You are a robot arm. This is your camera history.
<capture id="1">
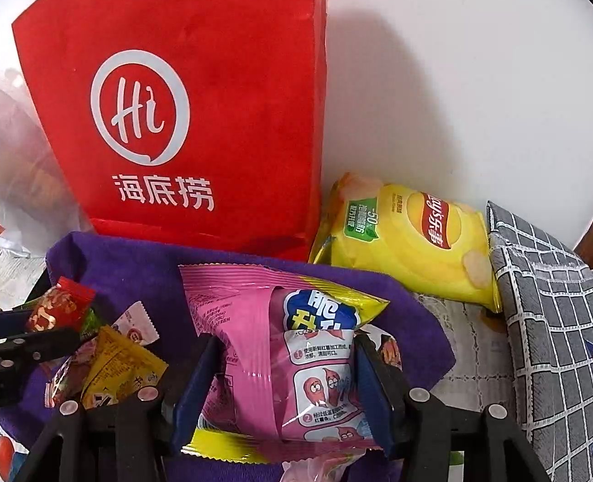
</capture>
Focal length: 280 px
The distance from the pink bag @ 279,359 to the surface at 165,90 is 0.150 m.
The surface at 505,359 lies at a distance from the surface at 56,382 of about 0.380 m.
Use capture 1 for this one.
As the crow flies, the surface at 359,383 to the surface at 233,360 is 0.047 m.
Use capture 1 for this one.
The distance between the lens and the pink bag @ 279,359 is 0.094 m.
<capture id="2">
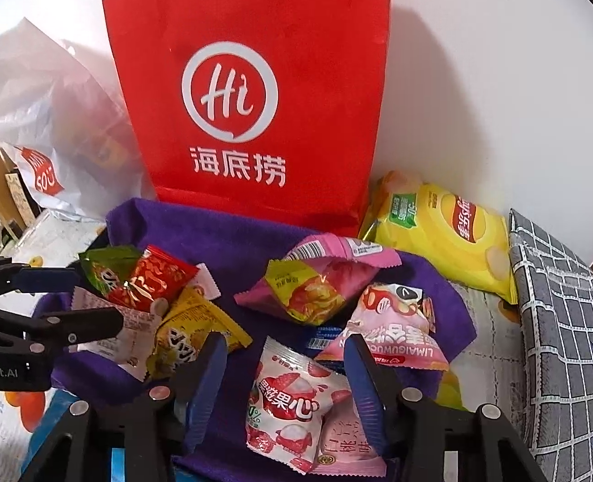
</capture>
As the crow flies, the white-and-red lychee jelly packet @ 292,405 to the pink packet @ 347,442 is 0.043 m.
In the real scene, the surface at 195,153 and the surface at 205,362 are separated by 0.202 m, point to point.
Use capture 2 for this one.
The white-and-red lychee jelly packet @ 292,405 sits 0.146 m from the camera.
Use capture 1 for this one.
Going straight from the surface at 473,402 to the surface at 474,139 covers 0.251 m.
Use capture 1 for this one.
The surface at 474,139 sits 0.241 m from the camera.
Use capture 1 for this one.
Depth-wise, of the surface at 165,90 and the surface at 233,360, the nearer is the surface at 233,360.
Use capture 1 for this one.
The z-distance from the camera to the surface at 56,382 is 0.137 m.
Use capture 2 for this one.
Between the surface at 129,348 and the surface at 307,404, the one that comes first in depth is the surface at 307,404.
